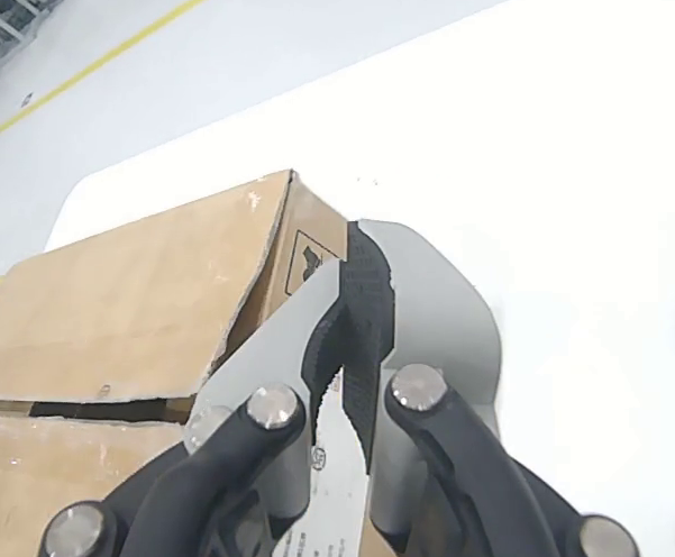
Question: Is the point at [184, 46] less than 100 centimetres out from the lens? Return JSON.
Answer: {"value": false}

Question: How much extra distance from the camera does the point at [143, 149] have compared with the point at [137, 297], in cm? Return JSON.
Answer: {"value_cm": 195.9}

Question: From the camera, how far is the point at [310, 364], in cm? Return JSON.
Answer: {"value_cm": 10.0}

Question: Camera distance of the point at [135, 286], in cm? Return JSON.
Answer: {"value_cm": 29.0}

